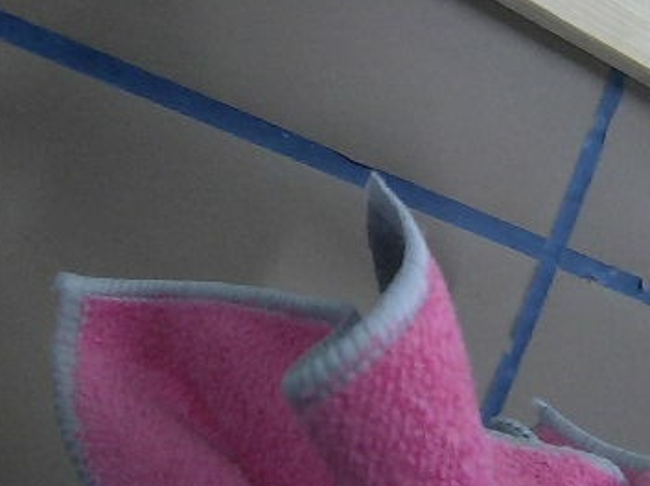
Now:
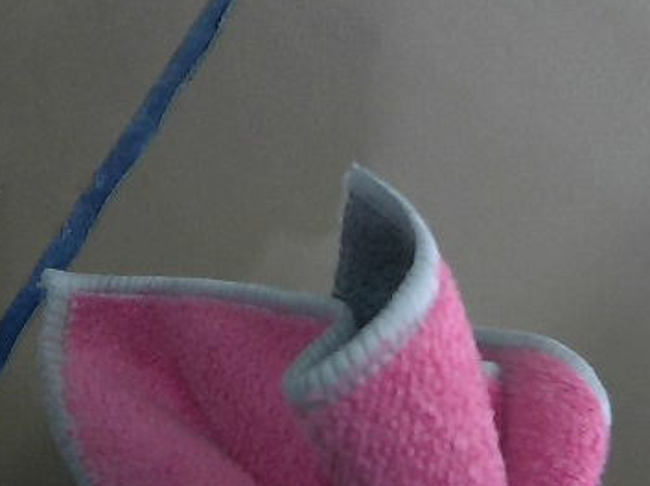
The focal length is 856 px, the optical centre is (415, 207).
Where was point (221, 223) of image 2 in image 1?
hidden
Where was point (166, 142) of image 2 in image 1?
hidden
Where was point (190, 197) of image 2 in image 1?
hidden
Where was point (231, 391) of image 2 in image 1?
moved
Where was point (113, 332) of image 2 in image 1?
moved
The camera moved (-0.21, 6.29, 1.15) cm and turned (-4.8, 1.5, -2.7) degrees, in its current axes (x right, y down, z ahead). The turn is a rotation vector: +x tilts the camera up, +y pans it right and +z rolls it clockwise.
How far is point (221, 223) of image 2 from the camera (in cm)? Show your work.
In image 1: hidden, so can't triangulate
Estimated depth ≈ 31.7 cm
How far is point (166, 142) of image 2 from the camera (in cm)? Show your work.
In image 1: hidden, so can't triangulate
Estimated depth ≈ 30.4 cm
